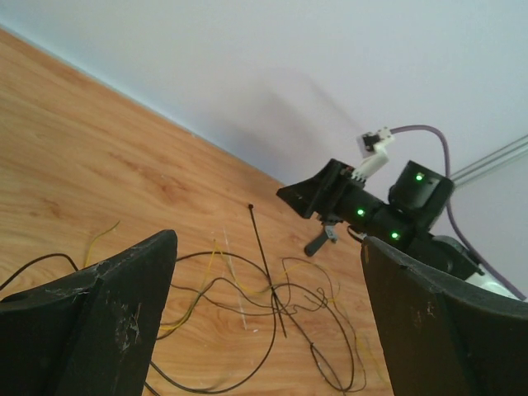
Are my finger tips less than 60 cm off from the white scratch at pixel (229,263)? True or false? True.
